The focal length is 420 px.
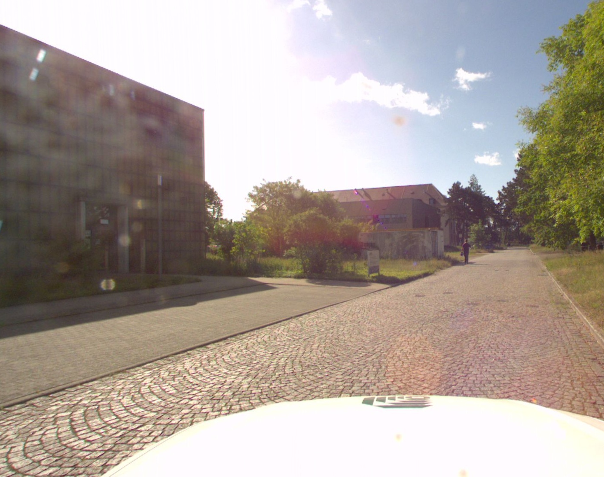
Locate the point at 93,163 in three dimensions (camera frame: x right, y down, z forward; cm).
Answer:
(-960, -355, 2270)

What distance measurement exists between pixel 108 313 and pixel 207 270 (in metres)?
11.3

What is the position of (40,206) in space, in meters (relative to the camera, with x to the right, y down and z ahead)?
(-10.72, -1.33, 20.64)

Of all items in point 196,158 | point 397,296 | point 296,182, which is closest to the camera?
point 397,296

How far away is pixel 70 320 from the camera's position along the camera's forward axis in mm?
9420

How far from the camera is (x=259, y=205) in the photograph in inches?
1513

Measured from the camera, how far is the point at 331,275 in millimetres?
18141

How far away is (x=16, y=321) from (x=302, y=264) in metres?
12.1

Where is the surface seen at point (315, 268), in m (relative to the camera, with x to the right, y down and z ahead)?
(0.86, 1.38, 19.98)

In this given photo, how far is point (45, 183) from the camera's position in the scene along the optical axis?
20.8 m

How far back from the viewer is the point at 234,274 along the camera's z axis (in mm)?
20619

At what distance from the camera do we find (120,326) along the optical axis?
8594 millimetres

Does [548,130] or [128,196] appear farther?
[128,196]

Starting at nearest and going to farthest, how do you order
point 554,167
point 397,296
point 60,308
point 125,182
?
point 554,167
point 60,308
point 397,296
point 125,182

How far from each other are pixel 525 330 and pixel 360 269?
531 inches

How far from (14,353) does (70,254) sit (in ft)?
40.5

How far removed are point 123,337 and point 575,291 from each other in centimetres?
1079

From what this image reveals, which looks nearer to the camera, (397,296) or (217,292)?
(397,296)

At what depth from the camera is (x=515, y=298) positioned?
1036 centimetres

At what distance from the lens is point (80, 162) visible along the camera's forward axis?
22185 millimetres

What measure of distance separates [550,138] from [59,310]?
1080 centimetres

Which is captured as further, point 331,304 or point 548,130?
point 331,304

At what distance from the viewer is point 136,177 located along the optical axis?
24.7 metres
